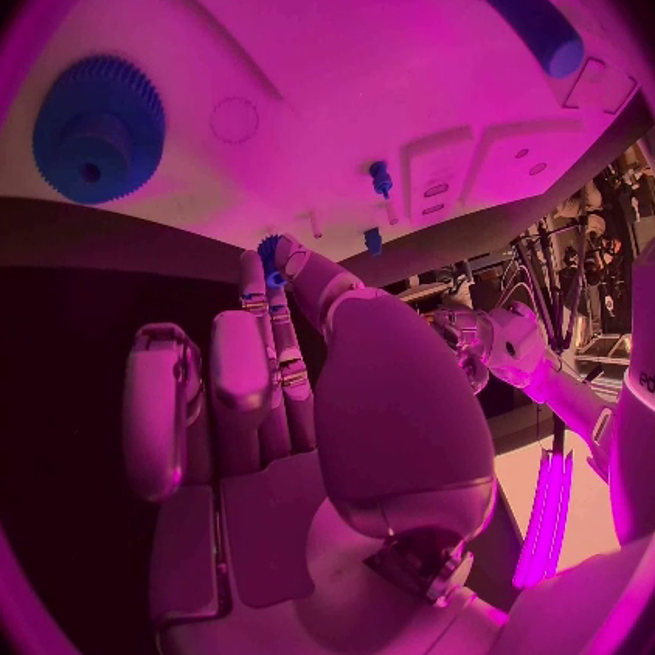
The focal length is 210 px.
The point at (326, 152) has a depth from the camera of 11.2 centimetres.
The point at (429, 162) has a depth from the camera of 12.3 centimetres.
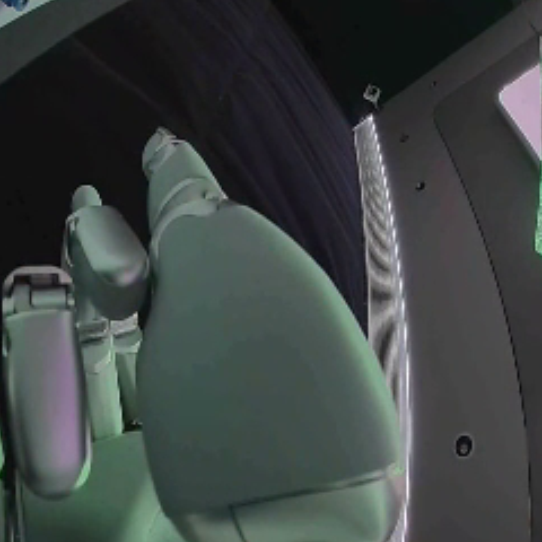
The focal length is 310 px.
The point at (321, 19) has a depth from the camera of 257.3 centimetres.
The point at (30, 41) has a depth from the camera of 23.3 centimetres.
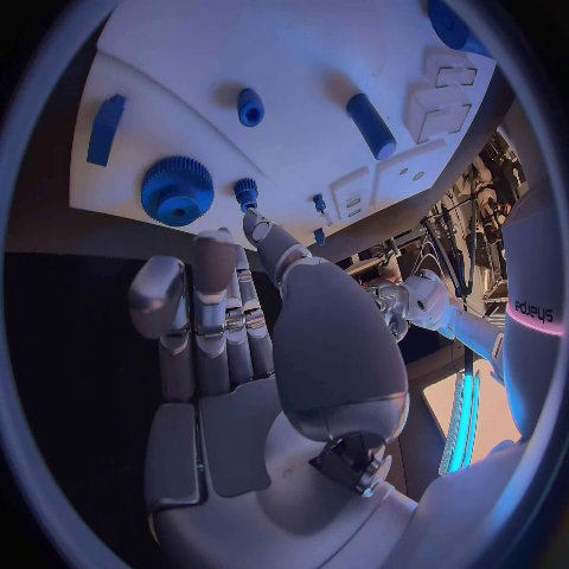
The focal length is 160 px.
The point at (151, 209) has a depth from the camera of 9.8 centimetres.
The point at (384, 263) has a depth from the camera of 145.7 centimetres.
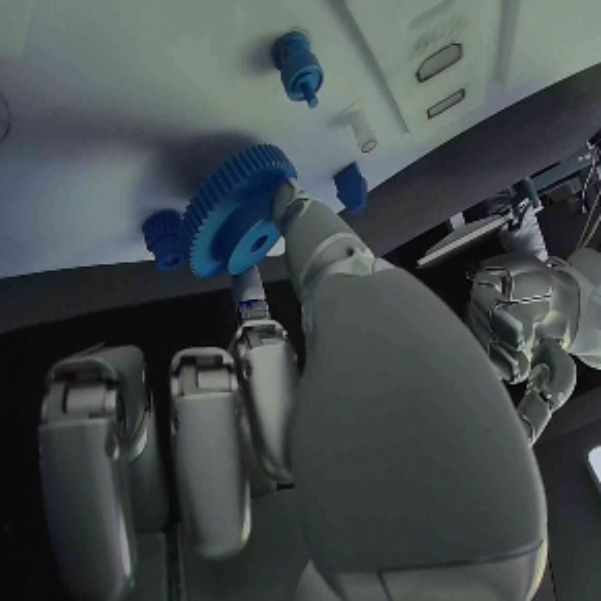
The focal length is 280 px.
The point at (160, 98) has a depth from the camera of 7.8 centimetres.
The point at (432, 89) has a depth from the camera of 11.4 centimetres.
